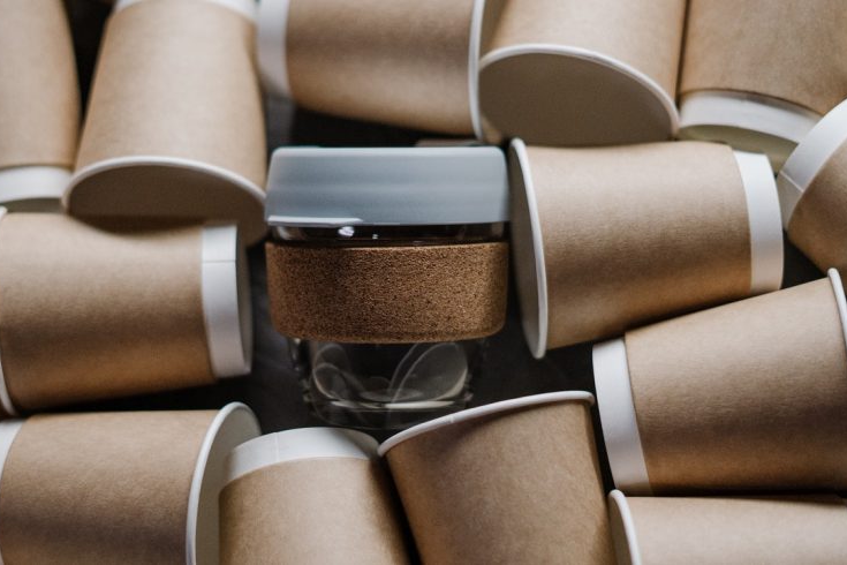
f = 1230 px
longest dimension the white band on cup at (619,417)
Around 2.2 inches

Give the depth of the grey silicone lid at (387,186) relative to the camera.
Around 17.3 inches

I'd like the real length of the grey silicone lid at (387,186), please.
Around 3.3 inches

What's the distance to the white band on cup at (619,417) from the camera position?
Around 17.8 inches

